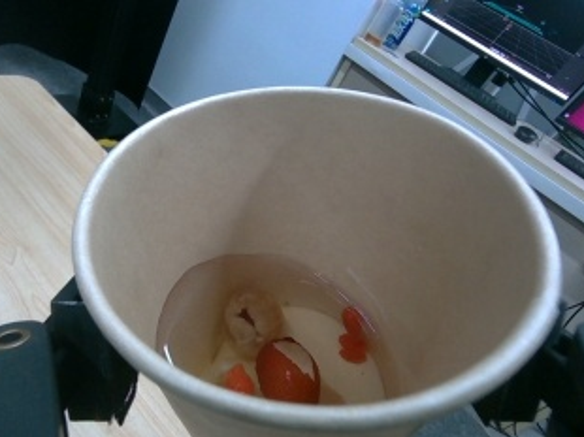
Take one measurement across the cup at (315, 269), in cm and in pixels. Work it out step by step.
True size ≈ 7.6 cm
Edges: (76, 269), (560, 269)
Size in the image = 560 - 76 = 484 px
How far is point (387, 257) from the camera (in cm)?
12.0
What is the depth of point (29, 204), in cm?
42.8
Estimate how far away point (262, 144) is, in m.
0.115
